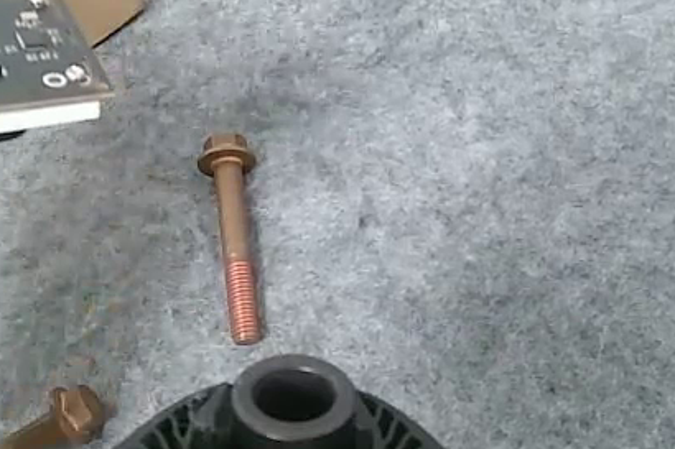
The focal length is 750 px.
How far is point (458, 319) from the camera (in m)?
0.228
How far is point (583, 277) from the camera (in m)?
0.225
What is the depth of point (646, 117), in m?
0.239
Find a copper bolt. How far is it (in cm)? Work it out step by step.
Location: (226, 162)
Opposite edges: (226, 133), (232, 339)
Apparent size = √((232 − 226)² + (339 − 133)²) = 206 px
Physical size ≈ 7.0 cm
Depth = focal length × physical size / apparent size = 750 × 7.0 / 206 = 25.5 cm
